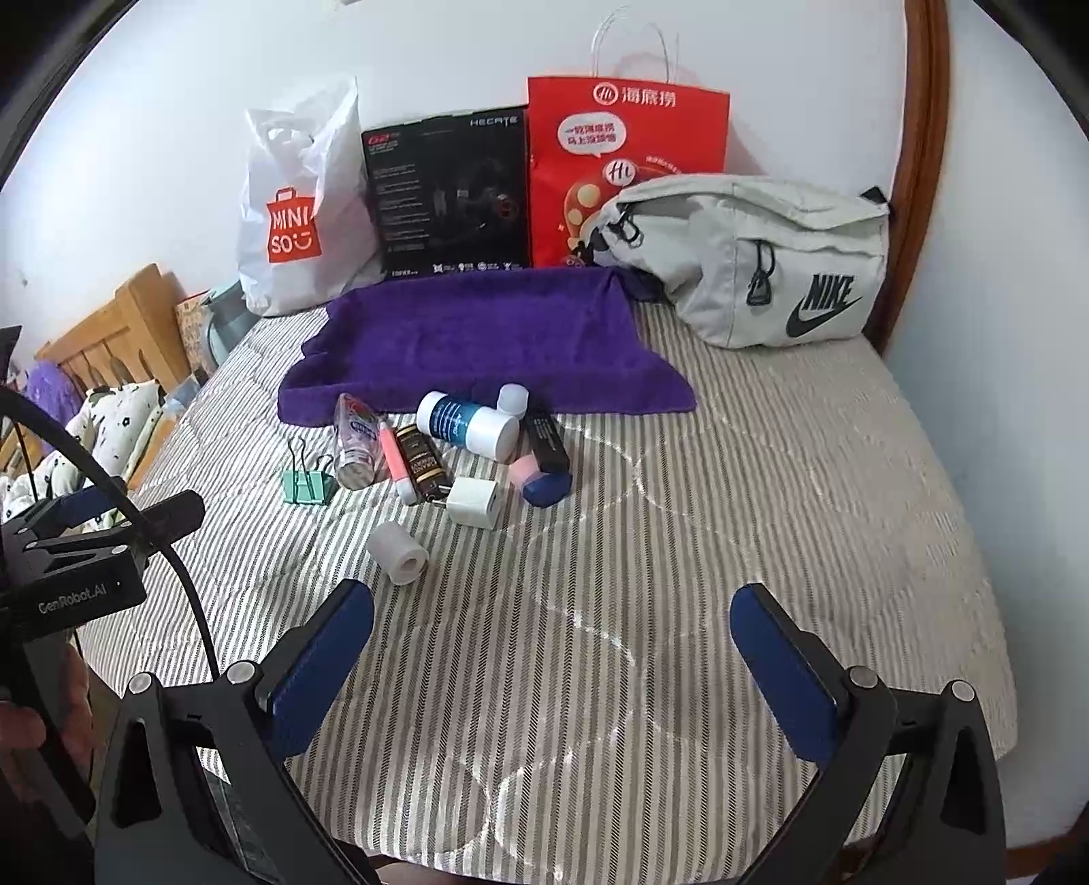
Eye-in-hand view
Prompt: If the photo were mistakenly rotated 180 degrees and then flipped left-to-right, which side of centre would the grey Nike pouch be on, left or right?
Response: right

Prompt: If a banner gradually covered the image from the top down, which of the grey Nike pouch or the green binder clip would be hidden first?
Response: the grey Nike pouch

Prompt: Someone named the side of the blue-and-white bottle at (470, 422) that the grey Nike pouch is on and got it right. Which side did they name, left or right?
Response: right

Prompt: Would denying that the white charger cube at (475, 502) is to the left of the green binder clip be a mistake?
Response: no

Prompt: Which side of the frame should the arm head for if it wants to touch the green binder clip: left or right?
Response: left

